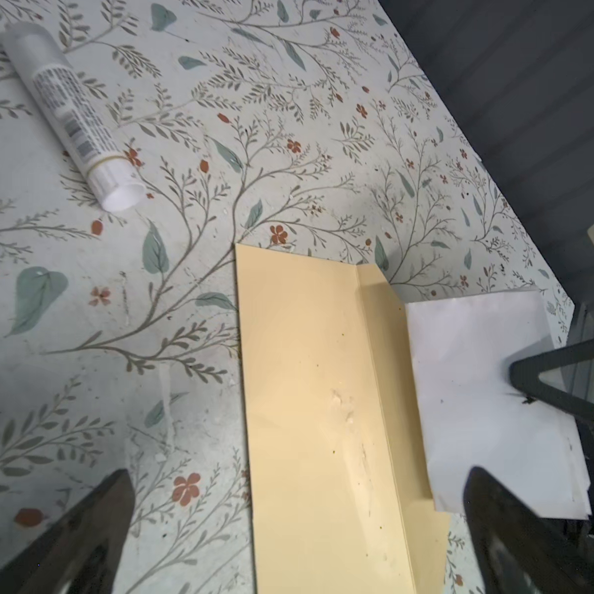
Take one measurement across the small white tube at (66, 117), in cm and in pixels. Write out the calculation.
Actual span ~ 2.3 cm
Edges: (52, 127), (90, 103)
Span in the image = sqrt((90 - 52)**2 + (127 - 103)**2) = 45 px
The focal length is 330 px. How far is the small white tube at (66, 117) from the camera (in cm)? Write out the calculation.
Depth = focal length * actual span / span in the image = 330 * 2.3 / 45 = 16.9 cm
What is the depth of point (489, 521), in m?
0.083
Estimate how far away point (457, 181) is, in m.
0.440
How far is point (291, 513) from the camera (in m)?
0.191
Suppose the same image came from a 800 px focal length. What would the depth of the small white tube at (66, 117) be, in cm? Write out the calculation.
Depth = focal length * actual span / span in the image = 800 * 2.3 / 45 = 40.9 cm
